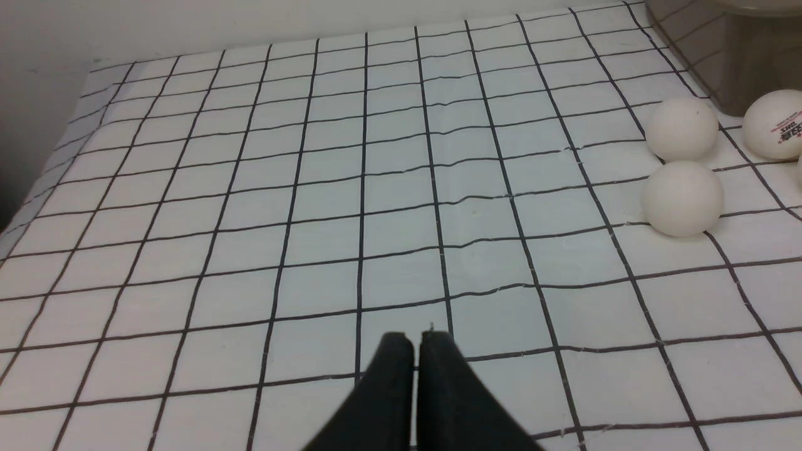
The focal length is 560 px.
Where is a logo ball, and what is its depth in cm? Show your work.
Pixel: (777, 124)
Endpoints: (772, 92), (772, 160)
Size in pixels = 160 - 92 = 68 px
Actual size ≈ 3.7 cm
Distance from the camera = focal length × actual size / size in pixels = 560 × 3.7 / 68 = 30.5 cm
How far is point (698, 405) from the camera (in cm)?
22.5
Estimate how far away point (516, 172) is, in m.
0.344
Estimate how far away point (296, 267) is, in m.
0.311
